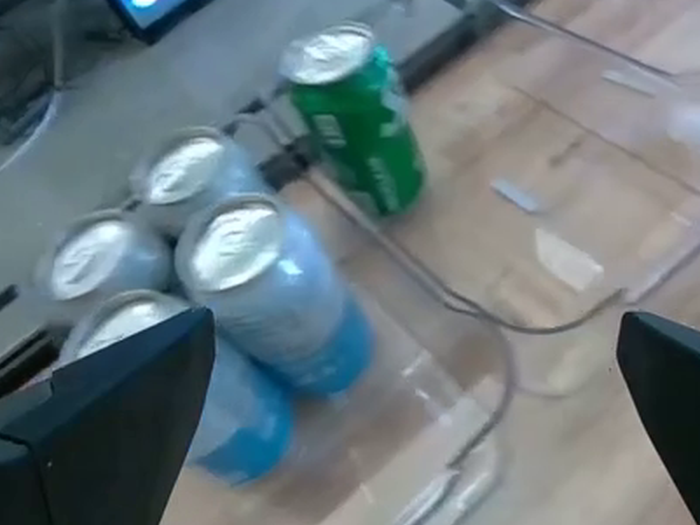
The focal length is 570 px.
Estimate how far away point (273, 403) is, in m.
0.309
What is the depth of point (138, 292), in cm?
26.3
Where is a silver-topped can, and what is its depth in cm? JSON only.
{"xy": [257, 271], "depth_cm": 25.3}
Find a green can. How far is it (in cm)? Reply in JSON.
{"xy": [337, 67], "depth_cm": 32.4}
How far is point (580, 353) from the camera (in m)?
0.314
